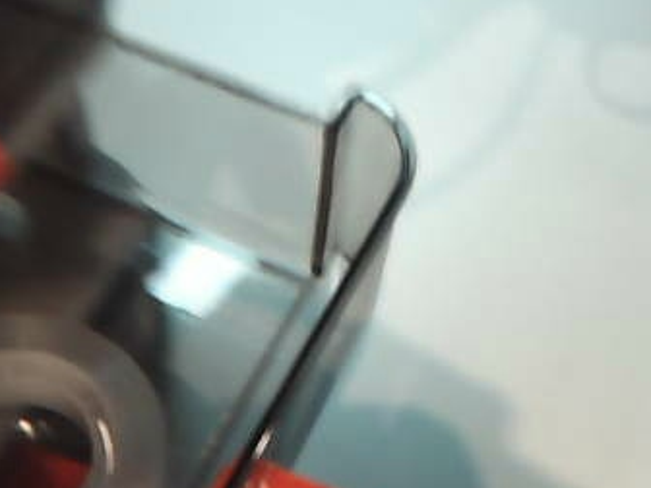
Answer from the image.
Looking at pixel (547, 136) and pixel (557, 343), what sits nearer the lens is pixel (557, 343).
Pixel (390, 41) and pixel (403, 243) differ in depth, and the closer of them is pixel (403, 243).
Between pixel (148, 413) and pixel (588, 72), the one closer to the camera is pixel (148, 413).
